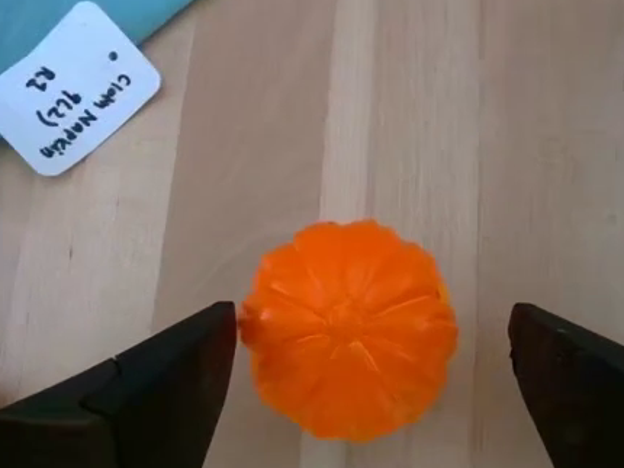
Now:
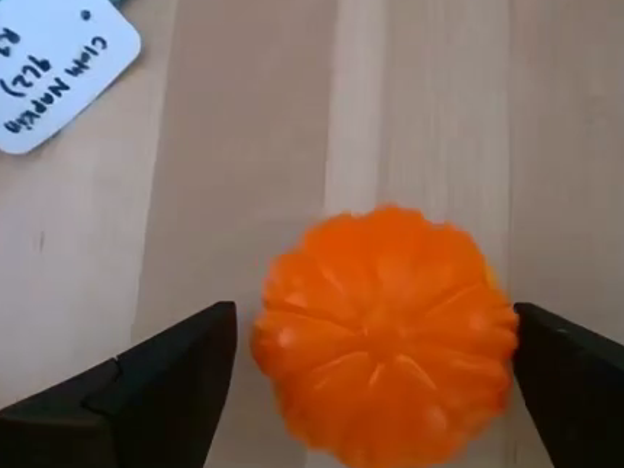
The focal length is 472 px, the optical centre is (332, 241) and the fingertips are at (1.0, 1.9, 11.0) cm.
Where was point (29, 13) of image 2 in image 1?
[65, 53]
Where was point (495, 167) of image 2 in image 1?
[466, 193]
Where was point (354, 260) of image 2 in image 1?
[330, 261]
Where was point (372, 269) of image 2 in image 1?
[343, 270]
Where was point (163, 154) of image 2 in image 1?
[178, 177]
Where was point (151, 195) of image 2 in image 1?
[168, 212]
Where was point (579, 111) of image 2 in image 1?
[539, 146]
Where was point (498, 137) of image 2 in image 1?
[469, 167]
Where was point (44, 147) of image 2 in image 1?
[74, 170]
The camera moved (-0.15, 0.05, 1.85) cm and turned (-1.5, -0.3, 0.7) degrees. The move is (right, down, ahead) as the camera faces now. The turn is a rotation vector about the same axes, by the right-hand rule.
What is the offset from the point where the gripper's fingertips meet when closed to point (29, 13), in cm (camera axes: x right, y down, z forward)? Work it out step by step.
Same point in image 1: (65, 53)
Lens distortion: small
With the camera's turn undone = (65, 53) rotated by (1.5, 0.3, -0.7) degrees = (63, 42)
Shift in x = 63 - 29 = 34 px
Pixels from centre = 63 - 332 = -269 px
Depth = (focal length * move right - pixels from centre * move ahead) / shift = (472 * (-0.15) - (-269) * 1.85) / 34 = (-70.8 - (-497.65)) / 34 = 426.85 / 34 = 12.6 cm
Right of the camera: about -8.2 cm
Down from the camera: about -6.2 cm
From the fingertips = (right, down, depth) - fingertips = (-8.2, -6.2, 12.6) - (1.0, 1.9, 11.0) = (-9.2, -8.1, 1.6) cm
Between the fingers? no
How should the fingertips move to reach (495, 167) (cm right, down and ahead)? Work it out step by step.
Same point in image 1: (466, 193)
Lens distortion: small
With the camera's turn undone = (466, 193) rotated by (1.5, 0.3, -0.7) degrees = (468, 179)
Shift in x = 468 - 495 = -27 px
Pixels from centre = 468 - 332 = 136 px
Depth = (focal length * move right - pixels from centre * move ahead) / shift = (472 * (-0.15) - 136 * 1.85) / (-27) = (-70.8 - 251.6) / (-27) = -322.4 / (-27) = 11.9 cm
Right of the camera = (x - centre x) * depth / focal length = (495 - 332) * 11.9 / 472 = 4.1 cm
Down from the camera = (y - centre y) * depth / focal length = (167 - 241) * 11.9 / 472 = -1.9 cm
From the fingertips = (right, down, depth) - fingertips = (4.1, -1.9, 11.9) - (1.0, 1.9, 11.0) = (3.1, -3.8, 0.9) cm
Between the fingers? no
